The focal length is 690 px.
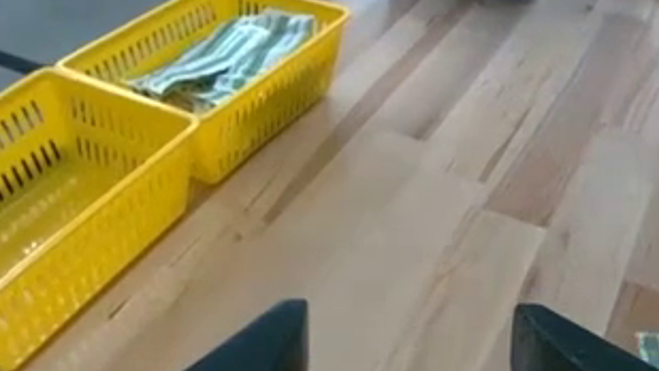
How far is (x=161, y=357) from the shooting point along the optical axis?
0.312m

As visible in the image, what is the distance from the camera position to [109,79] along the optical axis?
0.435m

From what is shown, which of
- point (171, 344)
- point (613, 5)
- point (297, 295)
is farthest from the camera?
point (613, 5)

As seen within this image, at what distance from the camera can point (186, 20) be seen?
0.478m

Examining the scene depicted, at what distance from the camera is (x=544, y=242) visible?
0.366m

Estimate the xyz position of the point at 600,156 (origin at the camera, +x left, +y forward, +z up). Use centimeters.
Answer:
(-16.9, 42.6, 1.8)

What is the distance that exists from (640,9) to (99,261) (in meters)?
0.492

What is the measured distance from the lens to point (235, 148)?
408mm

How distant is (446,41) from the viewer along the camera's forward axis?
1.798 feet

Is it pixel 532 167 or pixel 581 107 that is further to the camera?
pixel 581 107

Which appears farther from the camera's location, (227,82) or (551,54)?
(551,54)

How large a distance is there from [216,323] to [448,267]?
12.0 centimetres

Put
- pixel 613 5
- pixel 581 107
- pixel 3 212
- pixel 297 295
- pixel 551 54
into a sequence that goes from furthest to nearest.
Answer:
pixel 613 5 → pixel 551 54 → pixel 581 107 → pixel 3 212 → pixel 297 295

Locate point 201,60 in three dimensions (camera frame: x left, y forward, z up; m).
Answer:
(0.081, 0.450, 0.079)

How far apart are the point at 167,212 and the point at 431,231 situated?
142mm

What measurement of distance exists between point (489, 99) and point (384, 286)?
0.640ft

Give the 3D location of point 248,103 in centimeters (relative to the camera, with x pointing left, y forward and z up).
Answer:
(4.6, 39.7, 4.6)

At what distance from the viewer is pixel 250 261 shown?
0.361 meters

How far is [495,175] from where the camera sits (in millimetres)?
412

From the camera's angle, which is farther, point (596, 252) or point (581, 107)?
point (581, 107)

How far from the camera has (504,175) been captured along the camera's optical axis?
412 mm

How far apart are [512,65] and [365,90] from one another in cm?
11.7
